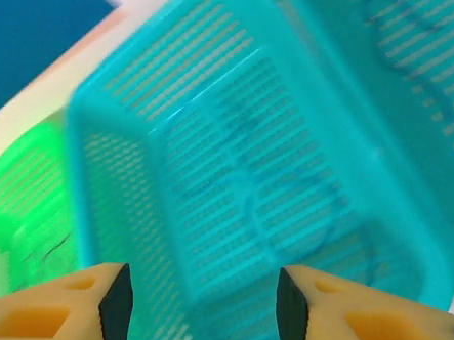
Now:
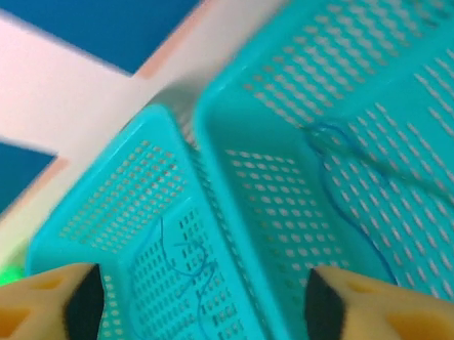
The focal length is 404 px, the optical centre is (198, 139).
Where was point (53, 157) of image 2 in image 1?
[114, 8]
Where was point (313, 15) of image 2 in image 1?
out of view
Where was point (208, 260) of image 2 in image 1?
[252, 117]
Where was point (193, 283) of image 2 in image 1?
[233, 138]
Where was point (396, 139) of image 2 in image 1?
[443, 3]
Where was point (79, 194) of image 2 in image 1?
[136, 44]
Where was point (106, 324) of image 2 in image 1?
[140, 177]
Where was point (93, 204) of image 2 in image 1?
[146, 58]
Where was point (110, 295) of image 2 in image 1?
[143, 157]
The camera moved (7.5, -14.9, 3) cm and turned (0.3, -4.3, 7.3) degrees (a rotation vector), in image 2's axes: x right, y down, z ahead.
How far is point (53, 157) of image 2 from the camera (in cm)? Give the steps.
In image 1: (114, 8)
Lens distortion: small
Corrected for the turn = (114, 8) rotated by (-0.3, 4.3, -7.3) degrees = (130, 22)
Disparity in y = 22 - 157 = -135 px
Pixels from centre = 22 - 139 = -117 px
Depth = (focal length × move down - pixels from centre × move ahead) / disparity = (404 × (-14.9) - (-117) × 3) / (-135) = (-6019.6 - (-351)) / (-135) = -5668.6 / (-135) = 42.0 cm
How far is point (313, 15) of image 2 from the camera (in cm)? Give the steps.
In image 1: out of view, so can't triangulate
Depth ≈ 28.1 cm
